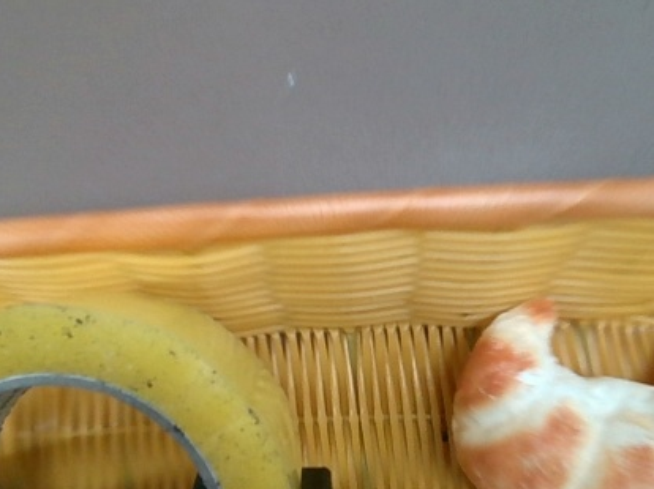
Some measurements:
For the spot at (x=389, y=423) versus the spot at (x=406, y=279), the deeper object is the spot at (x=389, y=423).
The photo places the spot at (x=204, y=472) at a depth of 13 cm.
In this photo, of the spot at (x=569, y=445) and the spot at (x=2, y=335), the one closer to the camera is the spot at (x=2, y=335).
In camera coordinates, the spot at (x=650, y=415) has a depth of 19 cm.
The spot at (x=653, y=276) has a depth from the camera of 20 cm.
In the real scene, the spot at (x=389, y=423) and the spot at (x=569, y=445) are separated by 7 cm, point to point.
